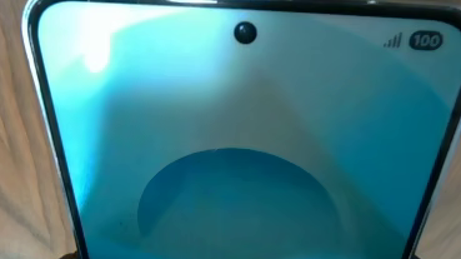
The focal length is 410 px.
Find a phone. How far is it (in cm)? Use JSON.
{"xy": [256, 111], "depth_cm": 7.0}
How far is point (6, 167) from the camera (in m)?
0.247
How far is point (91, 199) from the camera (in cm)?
8.2
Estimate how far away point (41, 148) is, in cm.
24.3
